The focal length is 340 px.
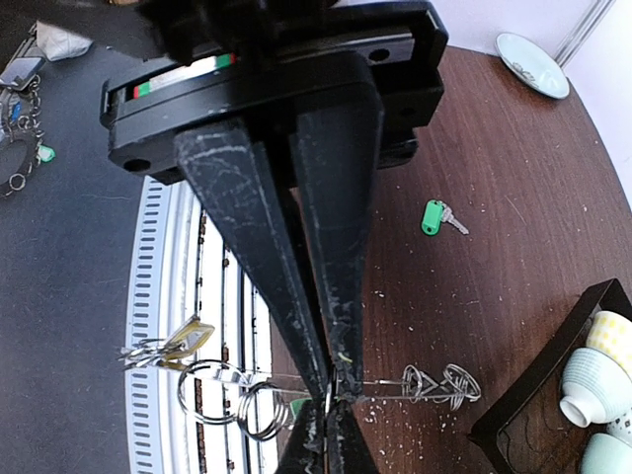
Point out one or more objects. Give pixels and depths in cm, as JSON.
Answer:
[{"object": "green-tagged key", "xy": [433, 217], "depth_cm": 40.4}, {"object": "yellow-headed key", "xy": [189, 339], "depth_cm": 32.2}]

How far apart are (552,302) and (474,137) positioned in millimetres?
273

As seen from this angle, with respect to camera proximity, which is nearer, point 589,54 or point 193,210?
point 193,210

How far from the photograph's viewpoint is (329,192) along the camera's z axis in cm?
7.3

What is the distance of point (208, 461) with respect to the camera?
10.98 inches

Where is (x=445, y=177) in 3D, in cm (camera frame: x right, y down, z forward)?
(17.2, -7.8, 43.5)

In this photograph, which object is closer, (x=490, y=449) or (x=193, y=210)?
(x=490, y=449)

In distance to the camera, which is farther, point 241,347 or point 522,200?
point 522,200

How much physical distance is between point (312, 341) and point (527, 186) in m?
0.502

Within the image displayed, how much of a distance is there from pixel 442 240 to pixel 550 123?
38.5 cm

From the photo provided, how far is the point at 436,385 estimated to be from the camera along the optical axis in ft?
1.094

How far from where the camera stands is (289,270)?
0.253 feet

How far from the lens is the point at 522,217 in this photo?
428 millimetres

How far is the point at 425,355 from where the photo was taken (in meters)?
0.345

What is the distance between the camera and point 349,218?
0.245ft

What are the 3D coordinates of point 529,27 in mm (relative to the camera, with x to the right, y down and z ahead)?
(477, -472, 560)

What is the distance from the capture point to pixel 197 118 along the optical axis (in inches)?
2.80

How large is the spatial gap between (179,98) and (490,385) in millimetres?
414
